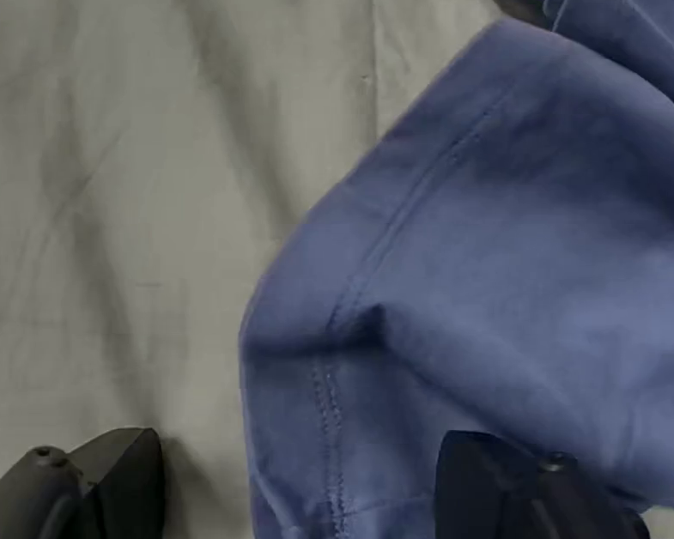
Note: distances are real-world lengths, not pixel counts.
As the crow flies, pixel column 605, row 357 to pixel column 112, row 208 is 0.152 m.
Pixel column 605, row 357 appears at a camera distance of 0.142 m.
The distance from the camera to pixel column 195, row 234 is 0.113 m.
Relative to the camera, pixel column 532, row 227 sits at a depth of 0.152 m.
Pixel column 112, row 208 sits 0.110 m from the camera.
The straight-line distance between pixel column 477, row 437 and pixel column 195, row 234 is 0.089 m.
Looking through the camera, pixel column 63, row 4 is about 0.122 m away.
Pixel column 63, row 4 lies at a distance from pixel column 251, row 203 of about 0.093 m.
